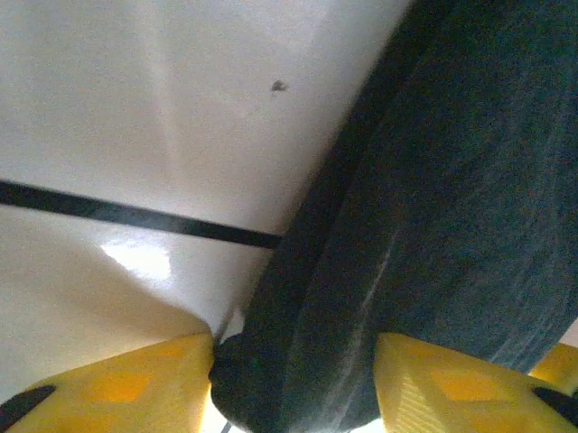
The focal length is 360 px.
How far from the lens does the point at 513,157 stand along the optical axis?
106 mm

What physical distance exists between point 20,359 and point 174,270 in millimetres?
31

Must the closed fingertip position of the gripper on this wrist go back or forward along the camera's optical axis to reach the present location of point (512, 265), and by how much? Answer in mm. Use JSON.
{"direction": "forward", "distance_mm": 42}

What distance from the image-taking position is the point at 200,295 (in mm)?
80

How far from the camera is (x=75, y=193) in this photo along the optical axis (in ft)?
0.18

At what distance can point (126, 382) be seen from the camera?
0.07 metres

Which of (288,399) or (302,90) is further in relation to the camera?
(288,399)

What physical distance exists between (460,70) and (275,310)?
0.231 ft

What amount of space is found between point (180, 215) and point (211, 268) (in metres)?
0.02

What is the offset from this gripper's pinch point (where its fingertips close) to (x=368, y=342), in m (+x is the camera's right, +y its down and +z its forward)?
(0.021, -0.001, 0.002)

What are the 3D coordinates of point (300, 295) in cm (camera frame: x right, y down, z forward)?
(0.3, 1.9, 8.7)

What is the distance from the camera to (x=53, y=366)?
0.228 feet

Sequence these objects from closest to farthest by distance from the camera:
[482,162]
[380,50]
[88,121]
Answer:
[88,121], [380,50], [482,162]

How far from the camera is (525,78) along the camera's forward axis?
0.09 meters

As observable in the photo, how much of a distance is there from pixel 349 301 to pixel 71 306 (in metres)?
0.06

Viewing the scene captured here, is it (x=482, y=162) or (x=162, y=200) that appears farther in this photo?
(x=482, y=162)

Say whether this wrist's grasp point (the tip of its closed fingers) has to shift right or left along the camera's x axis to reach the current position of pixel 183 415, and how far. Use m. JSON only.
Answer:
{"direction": "left", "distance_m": 0.022}

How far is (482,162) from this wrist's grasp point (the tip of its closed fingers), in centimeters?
7.3

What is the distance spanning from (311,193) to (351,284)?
0.96 inches

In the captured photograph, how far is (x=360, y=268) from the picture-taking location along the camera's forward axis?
85mm

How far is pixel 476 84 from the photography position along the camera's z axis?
0.280ft

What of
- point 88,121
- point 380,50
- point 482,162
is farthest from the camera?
point 482,162

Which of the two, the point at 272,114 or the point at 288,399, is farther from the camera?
the point at 288,399

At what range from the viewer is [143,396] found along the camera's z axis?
6.1cm

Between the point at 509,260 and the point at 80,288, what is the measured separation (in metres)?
0.14

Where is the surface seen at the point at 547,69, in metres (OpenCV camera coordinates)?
(0.070, -0.041, 0.096)

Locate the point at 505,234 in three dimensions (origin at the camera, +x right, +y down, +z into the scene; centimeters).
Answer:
(7.7, 0.6, 12.5)
